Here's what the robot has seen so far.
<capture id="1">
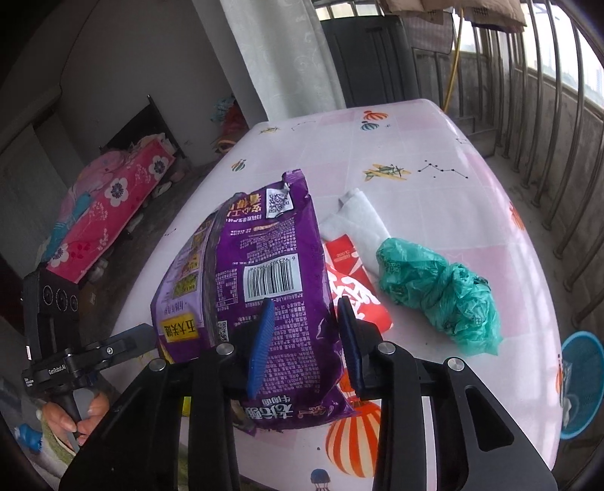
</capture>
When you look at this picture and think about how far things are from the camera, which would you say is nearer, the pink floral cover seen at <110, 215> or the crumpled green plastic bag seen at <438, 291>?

The crumpled green plastic bag.

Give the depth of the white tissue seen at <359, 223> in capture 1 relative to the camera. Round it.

25 centimeters.

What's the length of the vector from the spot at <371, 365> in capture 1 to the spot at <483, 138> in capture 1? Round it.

133 centimeters.

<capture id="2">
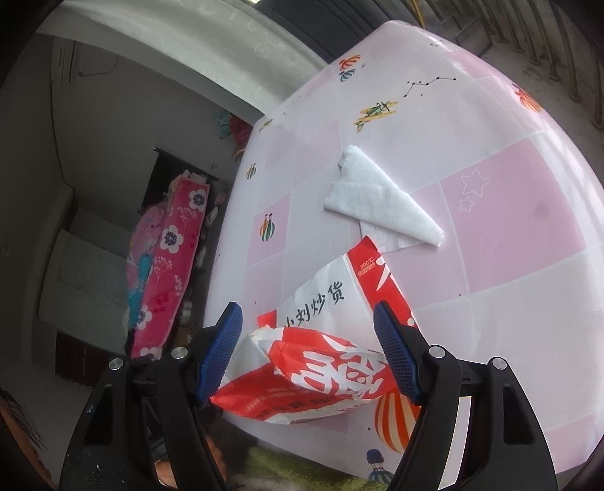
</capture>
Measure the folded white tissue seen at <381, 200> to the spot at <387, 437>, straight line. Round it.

19 centimeters.

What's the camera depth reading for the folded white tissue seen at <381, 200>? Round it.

19 centimeters.

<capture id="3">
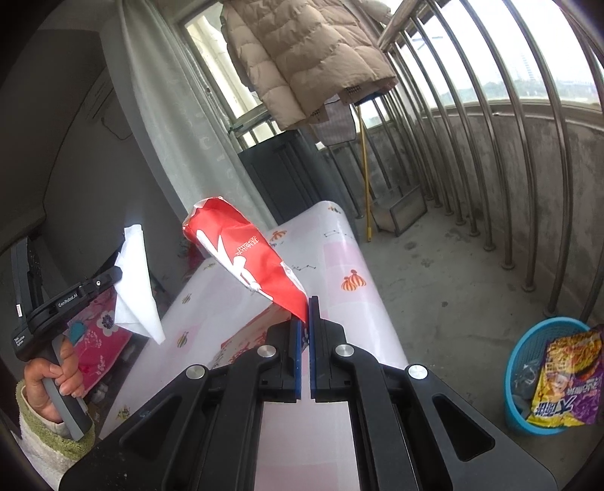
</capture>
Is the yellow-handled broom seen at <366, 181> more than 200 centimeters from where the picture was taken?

No.

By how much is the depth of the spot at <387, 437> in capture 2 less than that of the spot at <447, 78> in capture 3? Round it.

39 centimeters.

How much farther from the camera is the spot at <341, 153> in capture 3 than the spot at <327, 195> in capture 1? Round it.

123 centimeters.

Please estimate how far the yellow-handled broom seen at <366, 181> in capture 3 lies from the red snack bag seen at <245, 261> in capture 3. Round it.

132 centimeters.

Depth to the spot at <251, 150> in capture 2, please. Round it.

56 centimeters.

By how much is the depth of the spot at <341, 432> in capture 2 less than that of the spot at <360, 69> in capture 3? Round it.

46 centimeters.

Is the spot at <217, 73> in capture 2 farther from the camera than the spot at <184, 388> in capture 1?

Yes.

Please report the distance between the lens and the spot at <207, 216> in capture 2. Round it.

234 centimeters.

